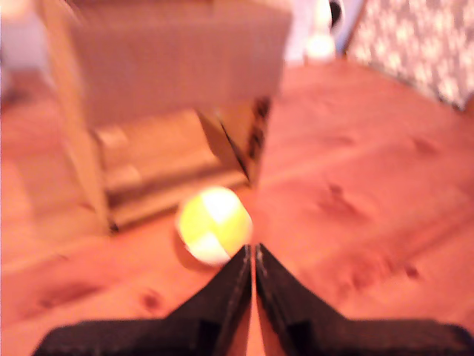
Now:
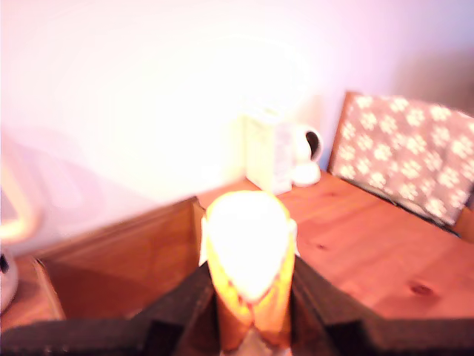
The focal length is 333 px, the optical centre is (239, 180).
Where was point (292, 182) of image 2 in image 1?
[306, 56]
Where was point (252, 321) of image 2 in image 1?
moved
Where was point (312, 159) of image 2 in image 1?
[331, 31]
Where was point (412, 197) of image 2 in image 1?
[427, 79]
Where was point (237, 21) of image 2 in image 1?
out of view
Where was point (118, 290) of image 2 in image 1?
hidden
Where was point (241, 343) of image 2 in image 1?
moved
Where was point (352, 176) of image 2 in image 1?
[367, 58]
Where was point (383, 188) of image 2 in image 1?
[398, 70]
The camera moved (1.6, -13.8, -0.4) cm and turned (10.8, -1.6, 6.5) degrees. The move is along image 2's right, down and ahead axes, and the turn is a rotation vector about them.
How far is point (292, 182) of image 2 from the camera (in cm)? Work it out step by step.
In image 1: (306, 56)
Lens distortion: small
Corrected for the turn = (306, 56) rotated by (-10.8, 1.6, -6.5) degrees = (302, 116)
Parallax in y = 116 - 182 = -66 px
Pixels from centre = 116 - 180 = -64 px
Depth = (focal length * move down - pixels from centre * move ahead) / parallax = (333 * (-13.8) - (-64) * (-0.4)) / (-66) = (-4595.4 - 25.6) / (-66) = -4621 / (-66) = 70.0 cm
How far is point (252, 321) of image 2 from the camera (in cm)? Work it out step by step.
In image 1: it moved, so can't triangulate
Depth by eye ≈ 8.7 cm
